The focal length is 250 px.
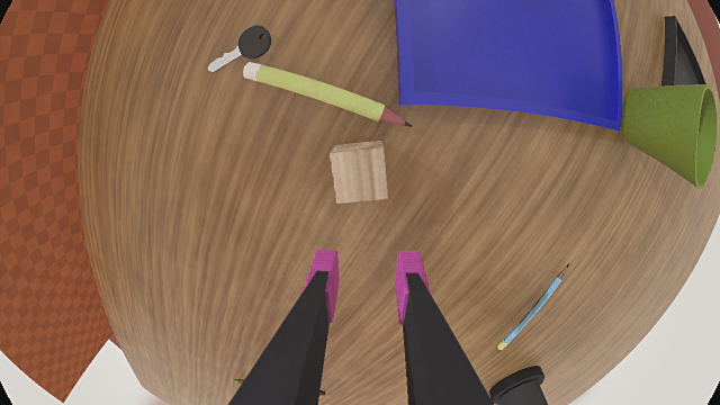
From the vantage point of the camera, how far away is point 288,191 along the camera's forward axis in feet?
0.51

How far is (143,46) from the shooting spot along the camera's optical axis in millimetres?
114

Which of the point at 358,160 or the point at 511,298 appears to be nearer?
the point at 358,160

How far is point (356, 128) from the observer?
0.14 metres

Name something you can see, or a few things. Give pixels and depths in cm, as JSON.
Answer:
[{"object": "pencil", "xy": [533, 309], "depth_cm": 18.8}, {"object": "cube", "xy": [359, 172], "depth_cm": 12.2}, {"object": "pen", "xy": [322, 92], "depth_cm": 12.3}, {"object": "key", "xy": [245, 47], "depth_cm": 11.8}]

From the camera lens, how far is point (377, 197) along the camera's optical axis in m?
0.13

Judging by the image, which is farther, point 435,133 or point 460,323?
point 460,323

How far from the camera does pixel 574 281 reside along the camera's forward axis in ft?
0.60

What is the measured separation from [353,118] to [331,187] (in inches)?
1.74

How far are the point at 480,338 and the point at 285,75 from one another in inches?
10.99

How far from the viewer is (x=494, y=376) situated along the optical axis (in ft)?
0.81

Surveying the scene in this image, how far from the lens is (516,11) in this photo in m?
0.10

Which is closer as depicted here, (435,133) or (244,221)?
(435,133)

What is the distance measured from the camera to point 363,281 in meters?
0.18

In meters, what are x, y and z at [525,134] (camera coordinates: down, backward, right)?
(-0.044, -0.134, 0.108)

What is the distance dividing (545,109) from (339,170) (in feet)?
0.43

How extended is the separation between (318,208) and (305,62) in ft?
0.30

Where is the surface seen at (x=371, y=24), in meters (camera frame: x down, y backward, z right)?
(-0.100, -0.116, 0.007)
